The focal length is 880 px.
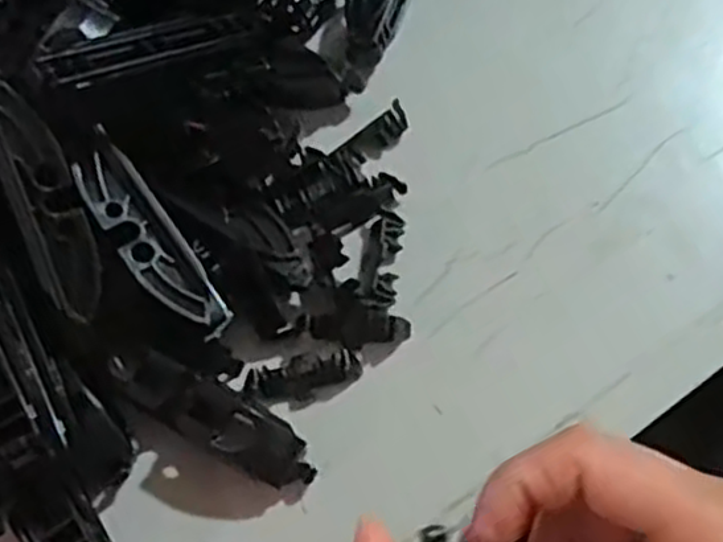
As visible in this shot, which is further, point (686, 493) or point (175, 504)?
point (175, 504)

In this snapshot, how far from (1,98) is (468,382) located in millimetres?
158

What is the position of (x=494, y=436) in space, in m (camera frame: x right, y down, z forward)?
(0.041, 0.050, 0.267)

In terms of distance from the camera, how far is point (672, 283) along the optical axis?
0.932 ft

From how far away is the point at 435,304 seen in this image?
284 mm

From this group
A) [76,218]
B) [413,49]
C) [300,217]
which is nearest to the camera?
[76,218]

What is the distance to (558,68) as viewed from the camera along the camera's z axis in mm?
316

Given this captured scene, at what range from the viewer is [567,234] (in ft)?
0.956

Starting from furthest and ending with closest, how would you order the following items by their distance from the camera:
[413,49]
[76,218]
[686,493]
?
[413,49]
[76,218]
[686,493]

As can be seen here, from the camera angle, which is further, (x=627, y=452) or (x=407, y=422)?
(x=407, y=422)

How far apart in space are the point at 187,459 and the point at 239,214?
77 mm

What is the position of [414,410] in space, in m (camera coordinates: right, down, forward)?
(0.016, 0.043, 0.272)

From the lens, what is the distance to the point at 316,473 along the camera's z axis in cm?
26.5

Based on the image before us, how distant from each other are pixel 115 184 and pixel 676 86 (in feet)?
0.644

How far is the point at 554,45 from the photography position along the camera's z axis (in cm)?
32.0

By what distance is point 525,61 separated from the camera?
0.317 meters

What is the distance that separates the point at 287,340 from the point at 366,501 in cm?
5.6

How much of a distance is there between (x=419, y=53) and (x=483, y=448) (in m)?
0.144

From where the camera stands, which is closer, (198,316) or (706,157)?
(198,316)

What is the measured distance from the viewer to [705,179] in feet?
0.976

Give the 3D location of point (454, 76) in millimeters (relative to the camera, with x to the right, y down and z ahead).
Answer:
(33, -70, 315)

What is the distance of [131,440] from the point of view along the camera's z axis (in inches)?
10.67
